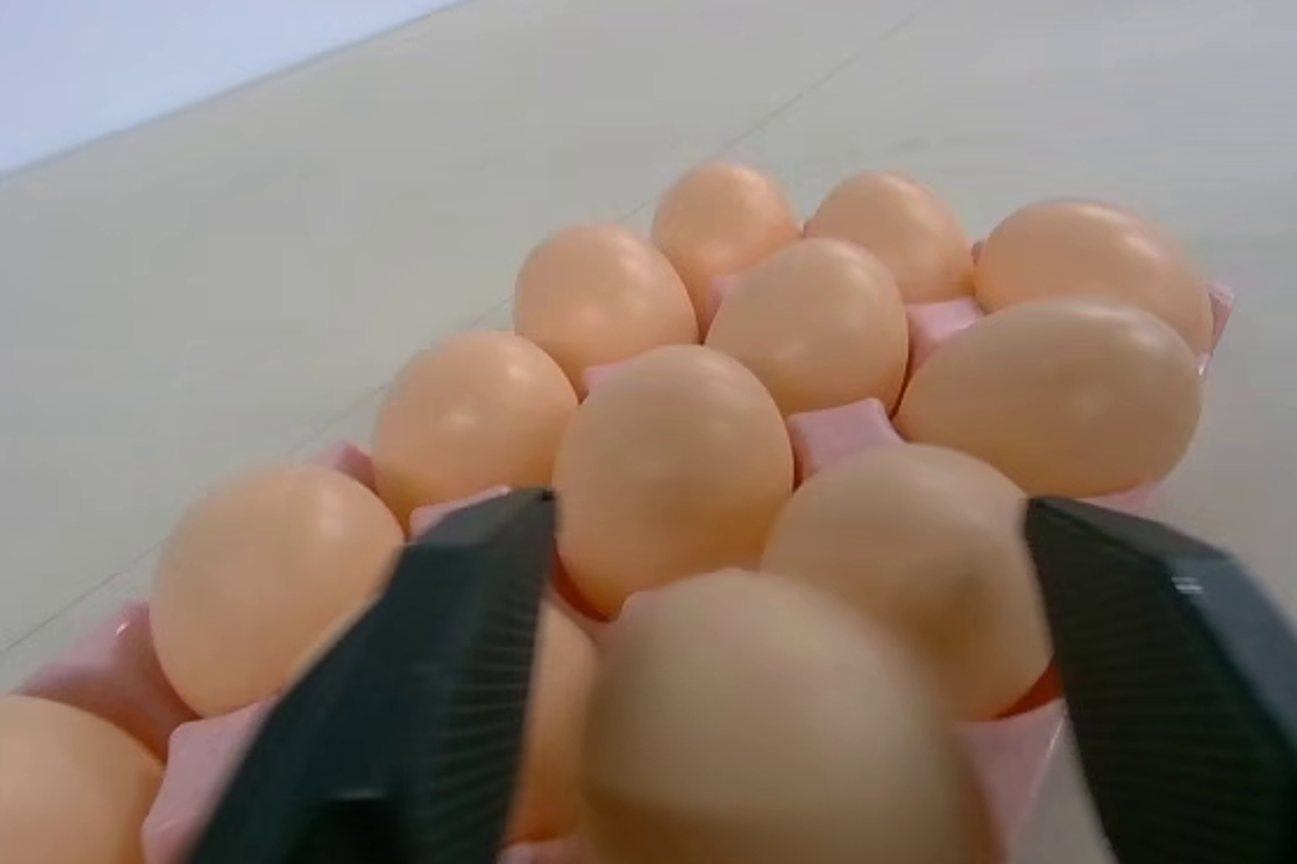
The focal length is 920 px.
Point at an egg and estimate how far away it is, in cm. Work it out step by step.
Position in the image: (1072, 392)
Endpoints: (948, 341), (1186, 446)
Size in the image = sqrt((1186 - 948)**2 + (446 - 341)**2) = 260 px
Real size ~ 4.0 cm
Distance from the camera = focal length * real size / size in the image = 920 * 4.0 / 260 = 14.2 cm
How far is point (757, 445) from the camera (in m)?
0.135
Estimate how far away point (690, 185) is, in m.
0.211
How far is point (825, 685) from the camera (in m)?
0.086
